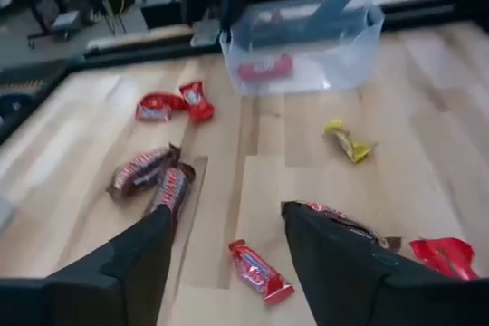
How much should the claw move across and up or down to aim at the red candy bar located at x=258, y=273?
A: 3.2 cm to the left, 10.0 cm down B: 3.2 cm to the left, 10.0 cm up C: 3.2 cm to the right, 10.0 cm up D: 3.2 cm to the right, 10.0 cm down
D
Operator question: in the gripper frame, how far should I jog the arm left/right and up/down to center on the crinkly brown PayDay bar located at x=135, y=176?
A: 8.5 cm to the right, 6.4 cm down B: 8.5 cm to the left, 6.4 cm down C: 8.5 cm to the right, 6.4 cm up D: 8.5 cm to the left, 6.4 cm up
B
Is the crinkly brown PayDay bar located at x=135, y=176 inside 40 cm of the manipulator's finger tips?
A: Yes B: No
A
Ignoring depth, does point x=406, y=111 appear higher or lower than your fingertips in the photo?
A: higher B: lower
A
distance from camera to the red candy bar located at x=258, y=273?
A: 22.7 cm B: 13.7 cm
A
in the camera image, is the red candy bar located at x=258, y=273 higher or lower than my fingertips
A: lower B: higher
A
